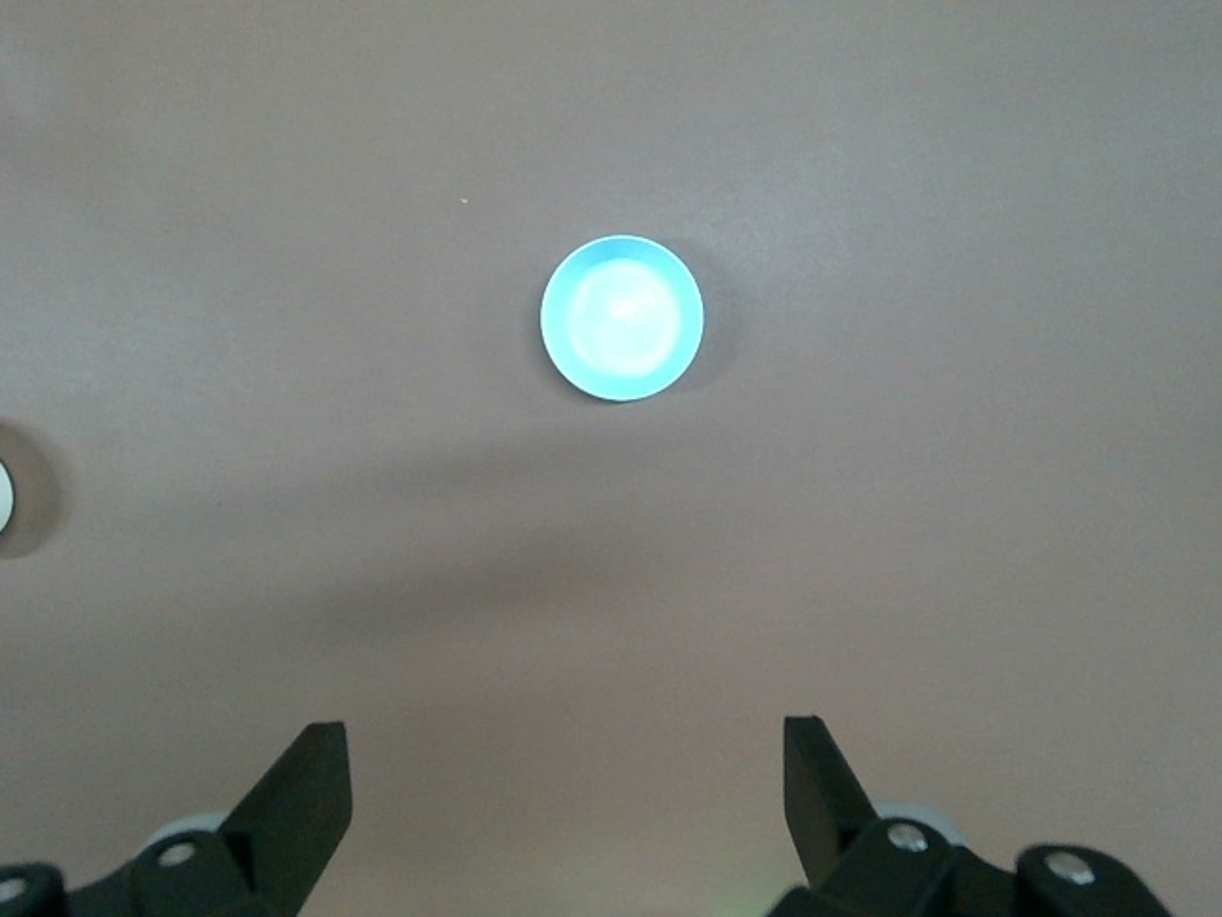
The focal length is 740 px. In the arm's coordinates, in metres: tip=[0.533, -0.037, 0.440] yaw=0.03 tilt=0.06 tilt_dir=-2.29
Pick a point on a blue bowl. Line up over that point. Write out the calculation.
Blue bowl: pixel (621, 319)
Going straight down, the gripper lands at: (619, 446)
Error right in the image ~ 0.003 m
Error up in the image ~ 0.101 m
Image right, in the arm's axes = (cos(yaw), sin(yaw)) = (cos(0.03), sin(0.03)) = (1.000, 0.030)
Image up, in the arm's axes = (-sin(yaw), cos(yaw)) = (-0.030, 1.000)
Move = error right * image right + error up * image up = 0.003 * (1.000, 0.030) + 0.101 * (-0.030, 1.000) = (0.000, 0.101) m
Goal = tip + move = (0.533, -0.037) + (0.000, 0.101) = (0.533, 0.064) m
Length of the move = sqrt(0.000**2 + 0.101**2) = 0.101 m
Lined up already (within 0.02 m)? 0.101 >= 0.02, so no
